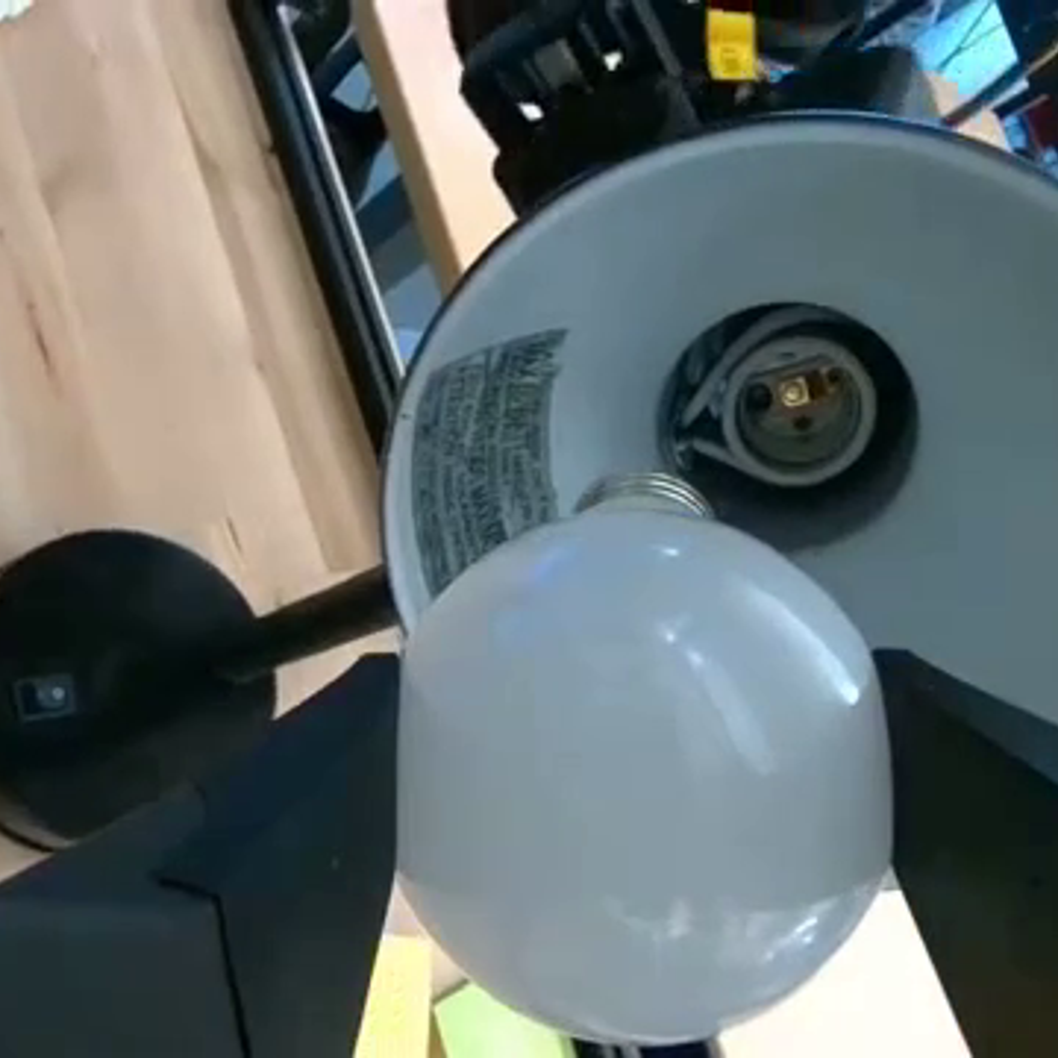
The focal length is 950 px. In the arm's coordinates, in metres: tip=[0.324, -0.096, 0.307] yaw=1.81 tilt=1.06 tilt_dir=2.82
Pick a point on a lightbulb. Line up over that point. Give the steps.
Lightbulb: at (639, 783)
Where the gripper would land: (645, 694)
Gap right in the picture ~ -0.010 m
Gap up in the picture ~ -0.013 m
Picture right, in the arm's axes = (cos(yaw), sin(yaw)) = (cos(1.81), sin(1.81)) = (-0.237, 0.972)
Picture up, in the arm's axes = (-sin(yaw), cos(yaw)) = (-0.972, -0.237)
Move = gap right * picture right + gap up * picture up = -0.010 * (-0.237, 0.972) + (-0.013) * (-0.972, -0.237) = (0.015, -0.007) m
Goal = tip + move = (0.324, -0.096) + (0.015, -0.007) = (0.339, -0.103) m
Distance to move = sqrt(0.015**2 + (-0.007)**2) = 0.017 m
Lined up to begin with (within 0.02 m)? 0.017 < 0.02, so yes
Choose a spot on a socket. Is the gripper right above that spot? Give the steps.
Socket: at (794, 404)
Where the gripper would land: (645, 694)
Gap right in the picture ~ 0.080 m
Gap up in the picture ~ 0.090 m
Picture right, in the arm's axes = (cos(yaw), sin(yaw)) = (cos(1.81), sin(1.81)) = (-0.237, 0.972)
Picture up, in the arm's axes = (-sin(yaw), cos(yaw)) = (-0.972, -0.237)
Move = gap right * picture right + gap up * picture up = 0.080 * (-0.237, 0.972) + 0.090 * (-0.972, -0.237) = (-0.106, 0.056) m
Goal = tip + move = (0.324, -0.096) + (-0.106, 0.056) = (0.218, -0.040) m
Distance to move = sqrt((-0.106)**2 + 0.056**2) = 0.120 m
Lined up (within 0.02 m)? 0.120 >= 0.02, so no
